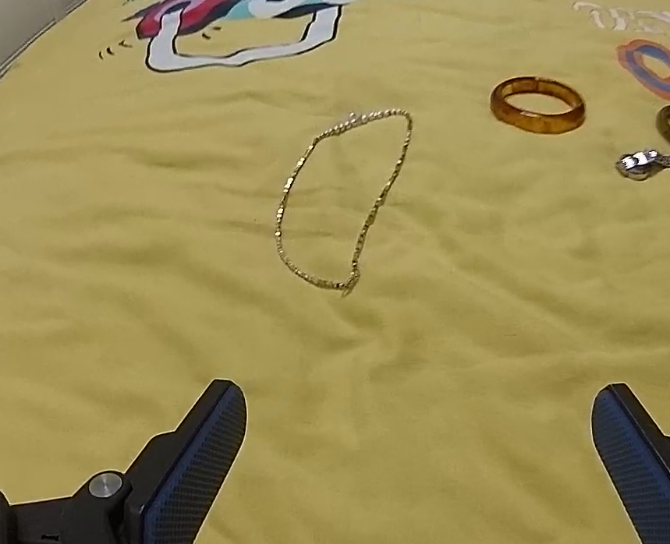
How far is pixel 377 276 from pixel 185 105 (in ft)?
0.90

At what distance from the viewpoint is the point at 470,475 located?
0.19 m

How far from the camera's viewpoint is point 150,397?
0.802ft

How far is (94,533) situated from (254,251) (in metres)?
0.23

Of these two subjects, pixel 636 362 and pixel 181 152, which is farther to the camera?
pixel 181 152

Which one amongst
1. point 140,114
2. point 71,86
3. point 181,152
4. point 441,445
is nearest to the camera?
point 441,445

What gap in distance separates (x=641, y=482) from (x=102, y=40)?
79.7cm

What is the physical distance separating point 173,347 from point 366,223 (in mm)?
136

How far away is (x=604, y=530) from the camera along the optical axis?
0.16 m

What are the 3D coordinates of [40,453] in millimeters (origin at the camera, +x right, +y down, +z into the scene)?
(-179, 106, 232)

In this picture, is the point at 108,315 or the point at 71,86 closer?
the point at 108,315

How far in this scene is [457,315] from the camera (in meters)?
0.24

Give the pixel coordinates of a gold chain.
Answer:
(342,199)

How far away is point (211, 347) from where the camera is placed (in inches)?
10.11

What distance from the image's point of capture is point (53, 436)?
23.7cm

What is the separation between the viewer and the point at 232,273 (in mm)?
284

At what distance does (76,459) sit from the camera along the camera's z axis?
0.23 metres

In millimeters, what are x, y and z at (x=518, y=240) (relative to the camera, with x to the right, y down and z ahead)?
(105, -18, 263)

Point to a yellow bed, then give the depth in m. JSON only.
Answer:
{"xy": [448, 347], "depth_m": 0.232}
